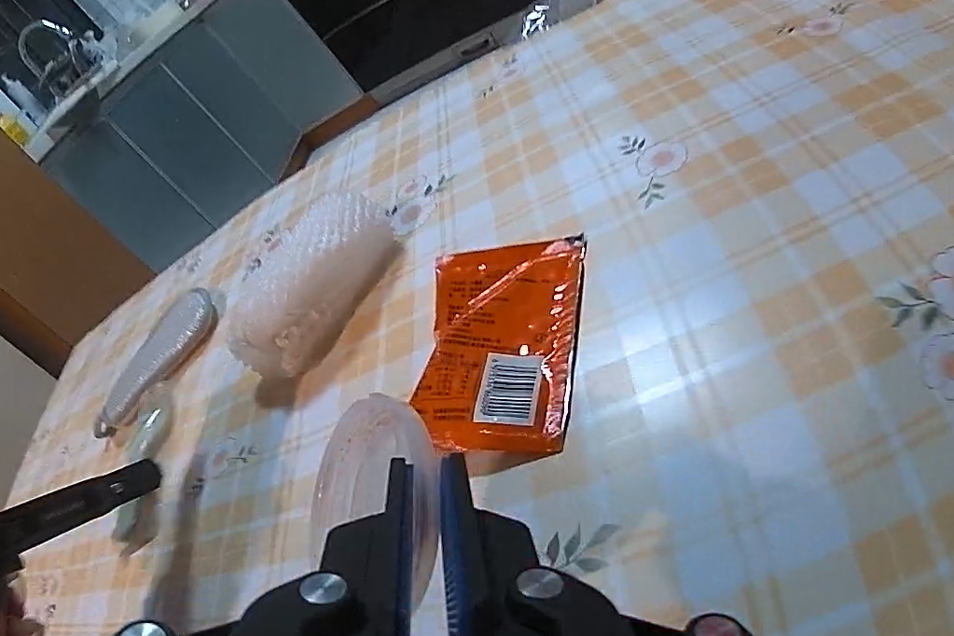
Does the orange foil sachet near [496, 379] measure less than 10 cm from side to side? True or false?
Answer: True
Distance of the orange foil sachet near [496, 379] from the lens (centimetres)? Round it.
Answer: 24
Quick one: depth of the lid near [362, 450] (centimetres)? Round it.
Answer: 17
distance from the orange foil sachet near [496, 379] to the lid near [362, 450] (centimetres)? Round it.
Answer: 9
